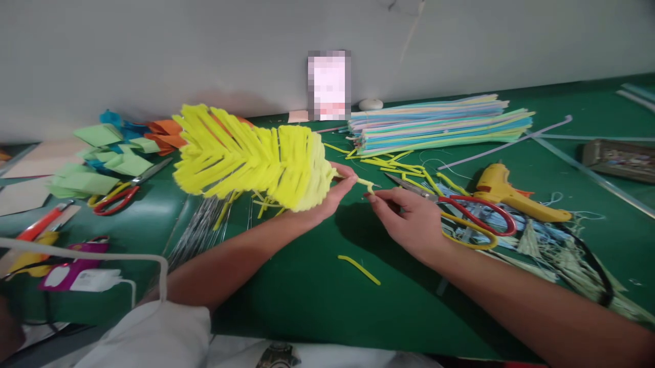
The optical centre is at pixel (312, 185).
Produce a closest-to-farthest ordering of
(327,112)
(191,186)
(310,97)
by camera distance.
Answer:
(191,186) → (310,97) → (327,112)

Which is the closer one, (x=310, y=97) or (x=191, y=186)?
(x=191, y=186)

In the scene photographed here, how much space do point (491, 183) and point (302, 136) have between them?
1.063 ft

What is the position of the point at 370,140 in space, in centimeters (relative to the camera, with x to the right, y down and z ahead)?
(11.5, -12.0, 32.0)

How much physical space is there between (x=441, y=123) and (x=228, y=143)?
38.2 cm

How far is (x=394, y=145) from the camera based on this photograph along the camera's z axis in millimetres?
323

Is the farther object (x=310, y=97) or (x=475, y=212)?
(x=310, y=97)

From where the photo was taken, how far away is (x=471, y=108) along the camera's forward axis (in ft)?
1.070

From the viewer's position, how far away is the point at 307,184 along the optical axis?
19.1 centimetres

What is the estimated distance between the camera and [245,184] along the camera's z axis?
16.0 cm

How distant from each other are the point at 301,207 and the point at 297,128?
0.410 ft

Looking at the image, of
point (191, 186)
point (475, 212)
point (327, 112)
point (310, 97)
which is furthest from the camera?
point (327, 112)

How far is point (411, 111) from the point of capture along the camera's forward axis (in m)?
0.341

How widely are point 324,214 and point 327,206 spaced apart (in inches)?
0.68

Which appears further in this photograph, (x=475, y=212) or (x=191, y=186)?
(x=475, y=212)

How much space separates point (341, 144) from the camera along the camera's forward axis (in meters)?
0.374

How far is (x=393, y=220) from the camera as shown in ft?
0.668

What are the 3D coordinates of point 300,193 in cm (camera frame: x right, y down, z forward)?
(-1.3, 1.2, 18.6)

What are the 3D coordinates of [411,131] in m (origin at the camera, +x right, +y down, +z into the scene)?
(0.195, -0.142, 0.314)

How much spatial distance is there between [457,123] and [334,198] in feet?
1.074

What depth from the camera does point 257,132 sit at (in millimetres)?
172

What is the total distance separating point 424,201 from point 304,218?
150 mm

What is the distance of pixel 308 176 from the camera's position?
0.193 metres
